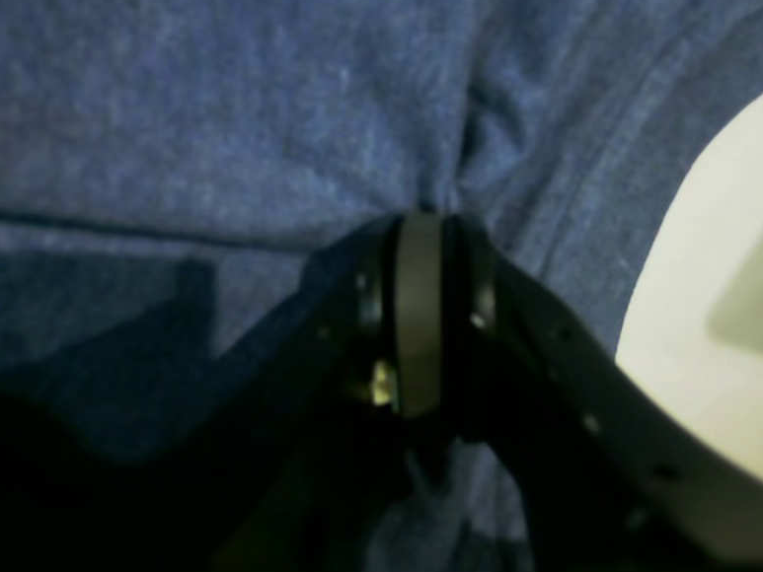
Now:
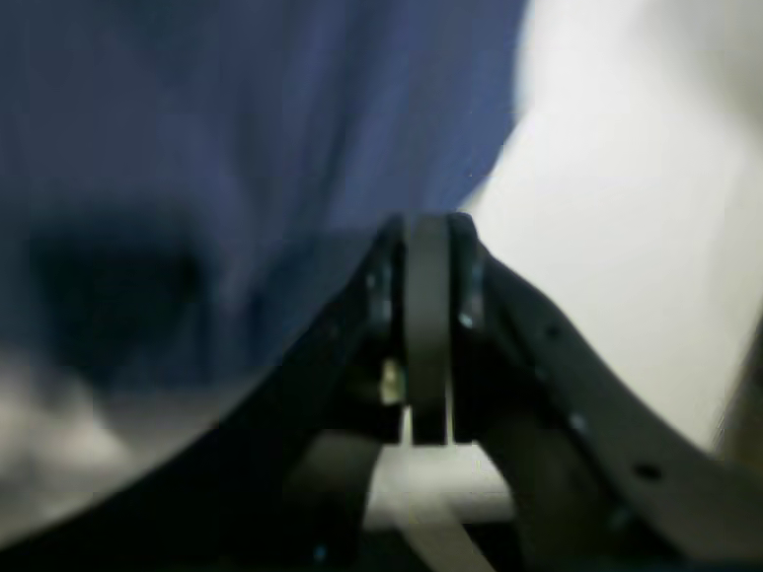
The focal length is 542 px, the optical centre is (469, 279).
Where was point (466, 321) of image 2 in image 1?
on the gripper
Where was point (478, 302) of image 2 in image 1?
on the gripper
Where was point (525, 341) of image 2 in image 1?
on the gripper
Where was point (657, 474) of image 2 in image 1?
on the gripper
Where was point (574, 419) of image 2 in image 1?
on the gripper
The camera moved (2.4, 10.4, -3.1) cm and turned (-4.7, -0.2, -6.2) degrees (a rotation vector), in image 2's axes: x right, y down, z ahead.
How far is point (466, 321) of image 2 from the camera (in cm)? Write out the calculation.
In image 1: it moves with the camera, so can't triangulate
Estimated depth ≈ 9.0 cm
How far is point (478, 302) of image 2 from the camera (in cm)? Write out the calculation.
In image 1: it moves with the camera, so can't triangulate
Estimated depth ≈ 9.1 cm
